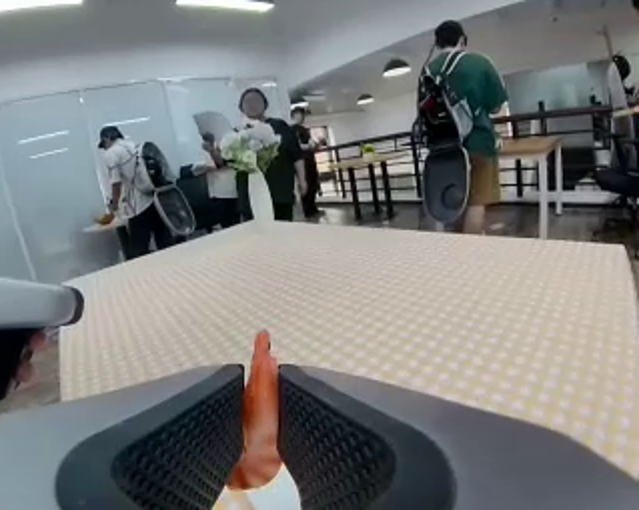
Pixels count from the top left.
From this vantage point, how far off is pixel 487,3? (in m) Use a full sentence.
Pixel 487,3 appears at a camera distance of 2.354 meters.
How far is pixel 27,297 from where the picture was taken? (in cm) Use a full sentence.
The estimated depth of pixel 27,297 from the camera is 11.1 centimeters.
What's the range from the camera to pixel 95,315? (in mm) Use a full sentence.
Relative to the camera, pixel 95,315 sits at a depth of 550 millimeters.
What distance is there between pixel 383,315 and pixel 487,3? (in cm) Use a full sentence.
The distance separating pixel 383,315 and pixel 487,3 is roughly 363.4 centimeters.
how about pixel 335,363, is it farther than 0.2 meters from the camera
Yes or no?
yes
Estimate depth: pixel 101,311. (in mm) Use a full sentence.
Along the camera's viewing axis, pixel 101,311 is 573 millimeters out.
